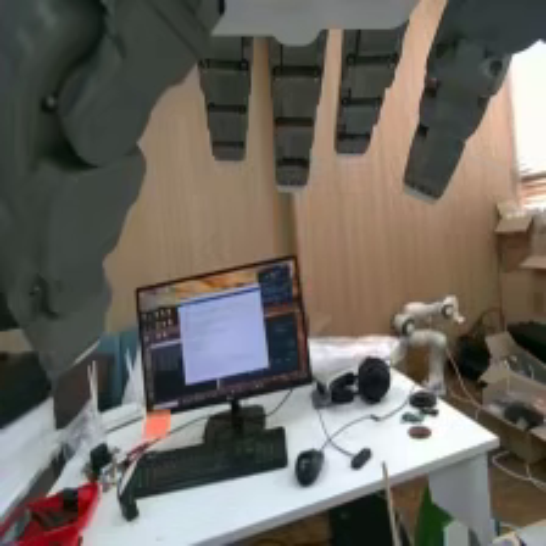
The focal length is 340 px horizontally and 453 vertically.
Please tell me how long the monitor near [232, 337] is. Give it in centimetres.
~52.2 centimetres
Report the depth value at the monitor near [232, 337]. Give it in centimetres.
~106.3 centimetres
